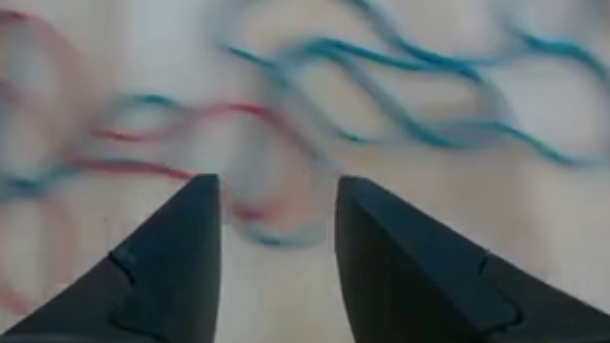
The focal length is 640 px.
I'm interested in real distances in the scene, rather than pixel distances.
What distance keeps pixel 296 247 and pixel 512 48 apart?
0.345 feet

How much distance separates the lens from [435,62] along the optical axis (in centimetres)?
23.5

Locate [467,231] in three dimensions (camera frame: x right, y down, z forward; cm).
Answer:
(5.2, 1.9, 21.9)

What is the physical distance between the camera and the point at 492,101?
23.1 cm

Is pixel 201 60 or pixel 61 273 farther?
pixel 201 60

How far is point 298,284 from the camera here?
21.5 cm

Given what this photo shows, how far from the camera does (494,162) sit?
0.23 meters

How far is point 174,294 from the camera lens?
0.07m

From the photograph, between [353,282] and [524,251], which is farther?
[524,251]

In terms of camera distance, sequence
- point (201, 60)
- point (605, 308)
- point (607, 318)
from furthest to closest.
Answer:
point (201, 60)
point (605, 308)
point (607, 318)

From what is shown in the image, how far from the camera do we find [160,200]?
0.731 ft

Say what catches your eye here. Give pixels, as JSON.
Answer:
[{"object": "rubber bands", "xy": [392, 85]}]

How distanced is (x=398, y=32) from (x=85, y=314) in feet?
0.65

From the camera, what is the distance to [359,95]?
0.23 m

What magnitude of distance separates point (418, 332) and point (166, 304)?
0.03 meters

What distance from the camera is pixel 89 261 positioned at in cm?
21.7

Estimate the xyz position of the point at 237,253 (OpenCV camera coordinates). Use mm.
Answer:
(-23, 27, 218)
